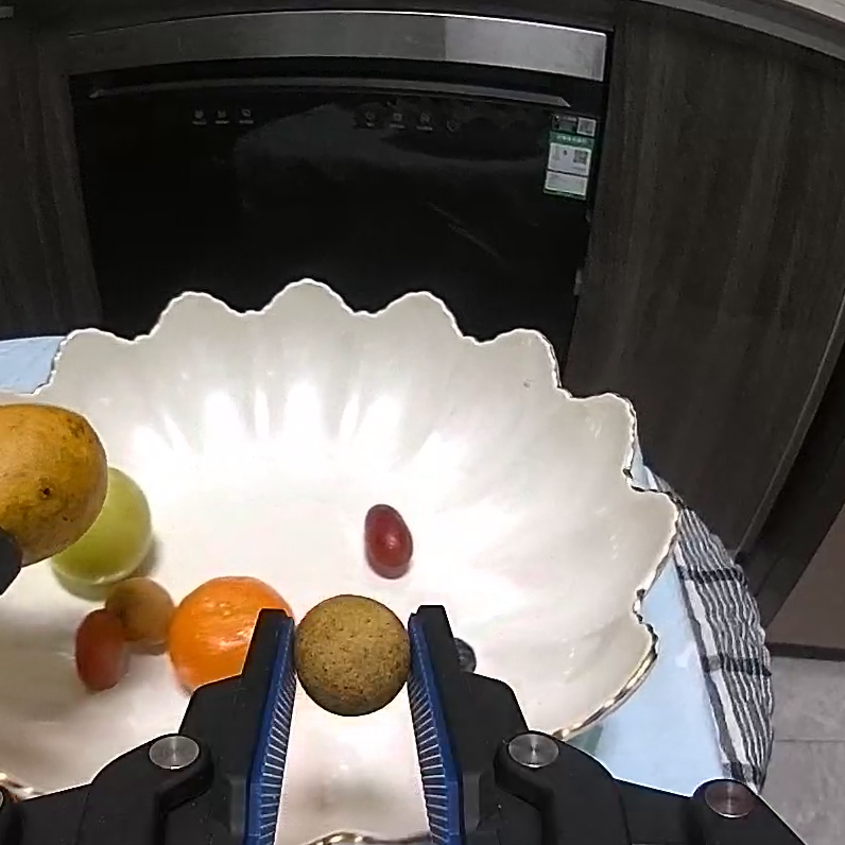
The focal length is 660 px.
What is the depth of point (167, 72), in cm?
60.1
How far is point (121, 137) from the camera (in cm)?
65.9
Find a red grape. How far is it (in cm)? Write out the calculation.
Position in the image: (383, 528)
Endpoints: (388, 505), (388, 578)
Apparent size = 578 − 505 = 73 px
Physical size ≈ 3.0 cm
Distance from the camera = focal length × physical size / apparent size = 660 × 3.0 / 73 = 27.1 cm
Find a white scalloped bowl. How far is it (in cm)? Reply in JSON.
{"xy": [260, 431], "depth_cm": 33.2}
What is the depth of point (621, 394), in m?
0.71
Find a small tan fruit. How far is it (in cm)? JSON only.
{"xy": [348, 642], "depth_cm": 10.9}
